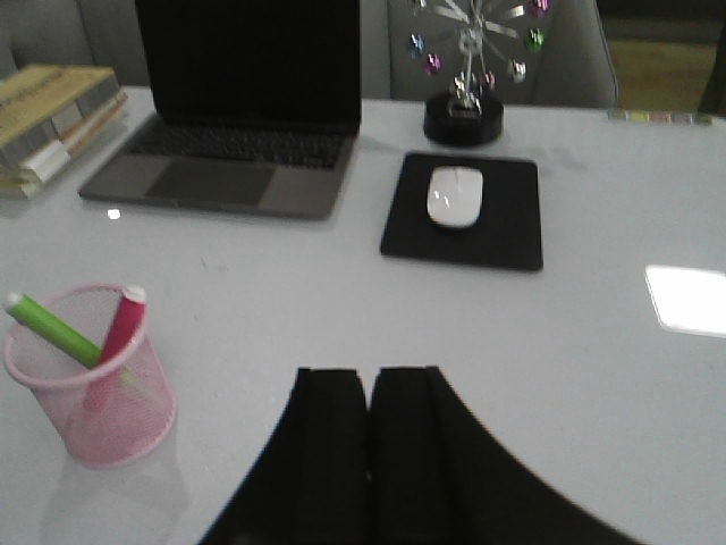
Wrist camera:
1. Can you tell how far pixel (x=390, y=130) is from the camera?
77.7 centimetres from the camera.
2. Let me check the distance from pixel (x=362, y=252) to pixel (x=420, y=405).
Roughly 47.9 centimetres in a straight line.
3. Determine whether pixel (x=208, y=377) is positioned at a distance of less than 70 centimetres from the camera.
yes
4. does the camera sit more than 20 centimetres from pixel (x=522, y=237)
yes
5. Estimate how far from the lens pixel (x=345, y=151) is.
The camera is 71.9 centimetres from pixel (x=345, y=151).
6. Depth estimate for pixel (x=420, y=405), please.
Estimated at 10.2 centimetres.
